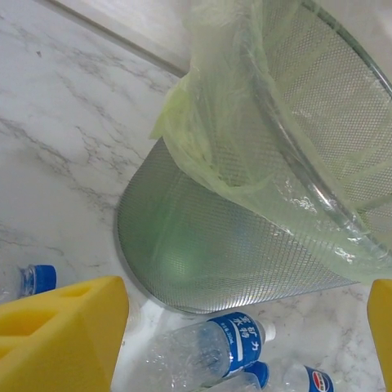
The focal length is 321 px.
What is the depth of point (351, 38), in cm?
33.5
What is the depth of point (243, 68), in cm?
16.5
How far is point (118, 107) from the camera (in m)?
0.457
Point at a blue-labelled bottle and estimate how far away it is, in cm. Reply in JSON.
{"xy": [205, 351], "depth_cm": 33.5}
